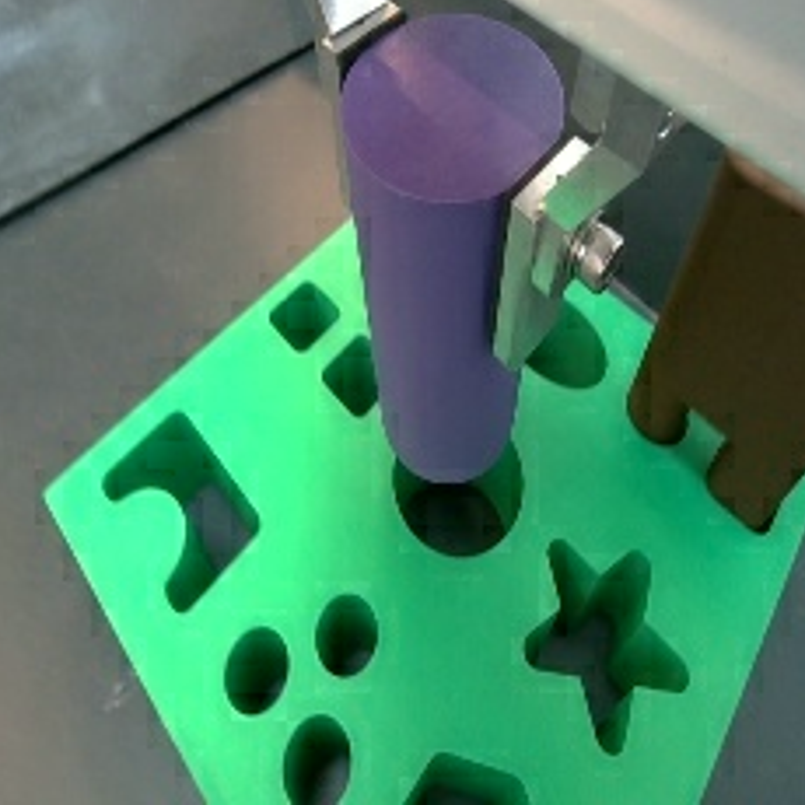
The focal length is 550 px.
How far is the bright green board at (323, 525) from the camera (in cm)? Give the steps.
Real size ≈ 26.5 cm
Edge pixels: (81, 462), (761, 641)
Size in the image = √((761 - 81)² + (641 - 462)²) = 703 px
Distance from the camera = focal length × real size / size in the image = 550 × 26.5 / 703 = 20.7 cm
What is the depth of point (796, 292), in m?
0.159
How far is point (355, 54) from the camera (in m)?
0.132
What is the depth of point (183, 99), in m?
0.414
